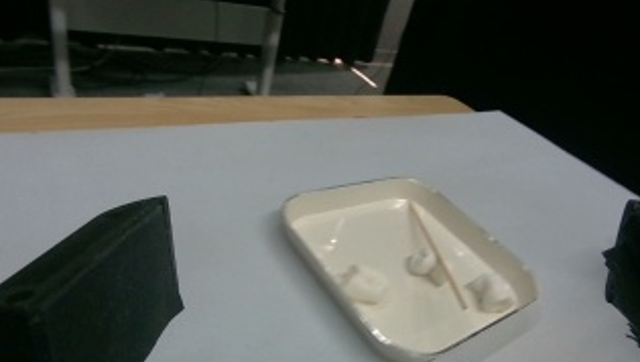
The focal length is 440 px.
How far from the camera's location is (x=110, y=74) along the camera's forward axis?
71.76 inches

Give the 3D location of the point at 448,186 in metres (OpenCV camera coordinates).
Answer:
(0.127, 0.005, 0.429)

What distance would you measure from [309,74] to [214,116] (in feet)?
6.502

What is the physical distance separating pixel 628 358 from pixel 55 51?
1.699 meters

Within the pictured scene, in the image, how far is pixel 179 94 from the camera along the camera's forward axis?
6.009 feet

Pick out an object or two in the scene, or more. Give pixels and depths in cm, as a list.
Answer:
- tray [397, 344]: 22.9 cm

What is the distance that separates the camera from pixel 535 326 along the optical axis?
291 millimetres

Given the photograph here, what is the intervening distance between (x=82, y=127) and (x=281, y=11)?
1.467 meters

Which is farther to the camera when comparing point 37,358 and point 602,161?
point 602,161

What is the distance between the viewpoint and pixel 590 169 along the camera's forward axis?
568mm

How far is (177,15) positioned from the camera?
165.5 centimetres

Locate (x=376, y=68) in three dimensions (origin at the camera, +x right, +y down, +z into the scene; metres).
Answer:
(0.358, -0.701, 2.759)

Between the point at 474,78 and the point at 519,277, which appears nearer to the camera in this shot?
the point at 519,277

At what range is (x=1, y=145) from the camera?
0.322 meters

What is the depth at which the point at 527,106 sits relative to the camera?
1063 millimetres

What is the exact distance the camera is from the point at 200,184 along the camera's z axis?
0.339 metres

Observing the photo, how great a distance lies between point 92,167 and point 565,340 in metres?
0.352

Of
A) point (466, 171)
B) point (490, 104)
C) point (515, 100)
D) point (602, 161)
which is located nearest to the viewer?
point (466, 171)
